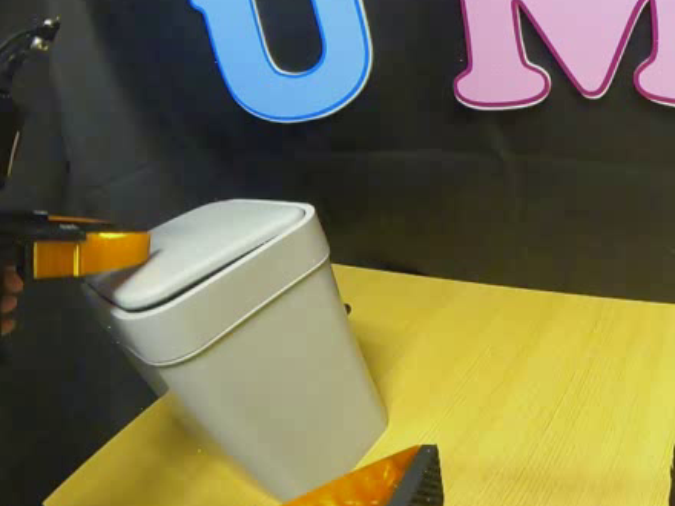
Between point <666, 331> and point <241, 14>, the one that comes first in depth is point <666, 331>.
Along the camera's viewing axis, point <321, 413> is 48.6 cm out.
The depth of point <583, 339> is 55.8 cm.
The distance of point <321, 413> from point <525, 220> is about 37.4 cm.
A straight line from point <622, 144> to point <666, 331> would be 28.5 cm long.
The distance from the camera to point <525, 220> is 60.0 cm.
